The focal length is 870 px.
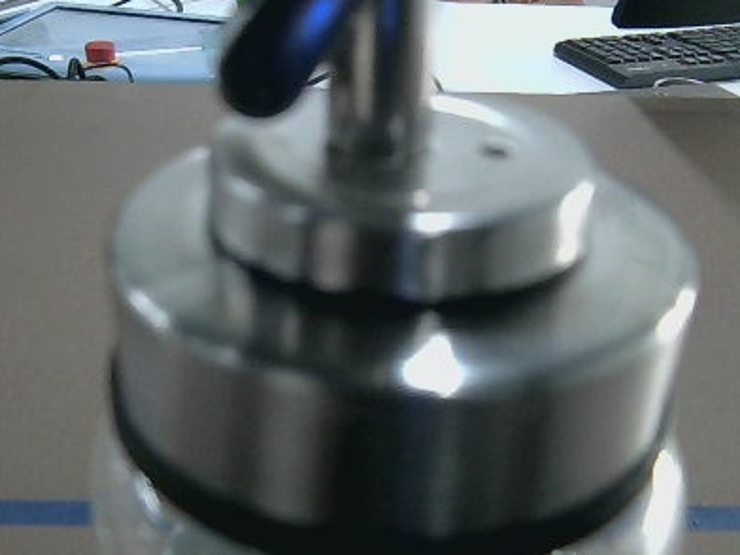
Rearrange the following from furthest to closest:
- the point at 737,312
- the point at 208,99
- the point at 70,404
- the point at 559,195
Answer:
the point at 208,99 → the point at 737,312 → the point at 70,404 → the point at 559,195

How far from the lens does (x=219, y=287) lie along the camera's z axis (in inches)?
9.61

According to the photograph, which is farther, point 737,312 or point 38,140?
point 38,140

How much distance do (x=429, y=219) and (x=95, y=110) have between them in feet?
1.278

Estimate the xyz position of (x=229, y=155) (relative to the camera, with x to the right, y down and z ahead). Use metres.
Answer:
(-0.040, -0.035, 0.249)

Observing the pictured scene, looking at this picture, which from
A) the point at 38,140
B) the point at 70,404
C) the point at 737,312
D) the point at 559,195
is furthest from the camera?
the point at 38,140

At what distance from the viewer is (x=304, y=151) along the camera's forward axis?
0.234m

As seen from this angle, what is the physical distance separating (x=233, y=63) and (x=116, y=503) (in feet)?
0.530

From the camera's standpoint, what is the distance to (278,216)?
0.740 feet

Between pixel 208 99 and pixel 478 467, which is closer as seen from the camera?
pixel 478 467

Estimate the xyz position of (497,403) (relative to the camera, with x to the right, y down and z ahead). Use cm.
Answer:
(3.4, 3.3, 23.2)

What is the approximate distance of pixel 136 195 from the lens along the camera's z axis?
1.303 ft

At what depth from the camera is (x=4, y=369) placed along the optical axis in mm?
320

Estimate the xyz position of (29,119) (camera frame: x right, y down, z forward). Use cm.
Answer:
(-21.2, -9.8, 53.6)

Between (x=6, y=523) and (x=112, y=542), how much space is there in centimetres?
3.3

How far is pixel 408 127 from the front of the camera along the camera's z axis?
8.75 inches

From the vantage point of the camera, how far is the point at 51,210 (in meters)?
0.433

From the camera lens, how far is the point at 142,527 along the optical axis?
254 mm

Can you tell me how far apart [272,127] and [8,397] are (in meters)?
0.145

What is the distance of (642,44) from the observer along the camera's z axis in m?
1.059

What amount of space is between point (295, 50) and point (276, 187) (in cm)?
7.4

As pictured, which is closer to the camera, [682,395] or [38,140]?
[682,395]

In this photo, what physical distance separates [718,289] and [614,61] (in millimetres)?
648
